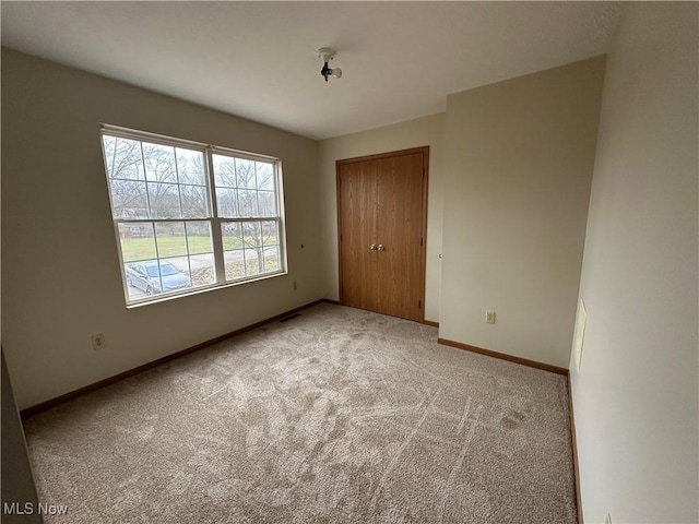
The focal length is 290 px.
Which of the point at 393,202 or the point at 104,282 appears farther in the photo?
the point at 393,202

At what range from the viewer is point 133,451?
1.63 meters

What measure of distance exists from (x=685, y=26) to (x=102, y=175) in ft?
9.94

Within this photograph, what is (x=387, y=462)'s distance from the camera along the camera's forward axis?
153 cm

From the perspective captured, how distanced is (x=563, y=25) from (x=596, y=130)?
2.54 ft

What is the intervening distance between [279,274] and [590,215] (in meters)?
3.11

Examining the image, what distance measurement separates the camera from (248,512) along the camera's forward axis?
129cm

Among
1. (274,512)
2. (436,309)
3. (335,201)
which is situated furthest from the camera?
(335,201)

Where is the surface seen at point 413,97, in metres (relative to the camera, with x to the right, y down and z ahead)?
(0.58, -1.49, 2.60)

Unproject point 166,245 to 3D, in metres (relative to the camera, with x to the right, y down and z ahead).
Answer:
(-1.65, -0.15, 2.58)

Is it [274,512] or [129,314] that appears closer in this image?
[274,512]

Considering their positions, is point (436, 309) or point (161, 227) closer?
point (161, 227)

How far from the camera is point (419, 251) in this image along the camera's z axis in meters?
3.38

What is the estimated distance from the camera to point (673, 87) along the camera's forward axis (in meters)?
0.69

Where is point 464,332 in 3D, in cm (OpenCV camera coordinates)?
(112, 68, 277)

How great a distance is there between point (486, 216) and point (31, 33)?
10.6 feet

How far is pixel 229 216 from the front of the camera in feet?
10.2

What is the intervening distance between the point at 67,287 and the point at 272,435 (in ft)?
5.94

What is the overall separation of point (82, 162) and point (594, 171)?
12.0 feet

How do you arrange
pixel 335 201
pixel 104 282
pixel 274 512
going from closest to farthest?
pixel 274 512 < pixel 104 282 < pixel 335 201

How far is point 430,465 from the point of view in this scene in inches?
59.4

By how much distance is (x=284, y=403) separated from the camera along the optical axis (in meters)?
2.02

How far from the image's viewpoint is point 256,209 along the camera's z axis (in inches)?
133
